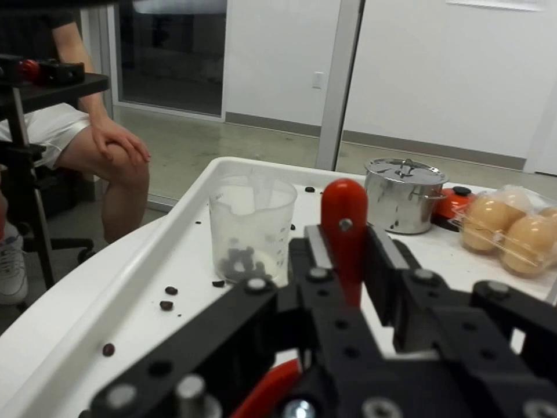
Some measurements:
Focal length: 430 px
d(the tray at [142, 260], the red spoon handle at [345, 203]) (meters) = 0.25
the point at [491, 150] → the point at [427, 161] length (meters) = 0.42
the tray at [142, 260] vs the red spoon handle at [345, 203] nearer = red spoon handle
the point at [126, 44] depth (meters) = 3.17
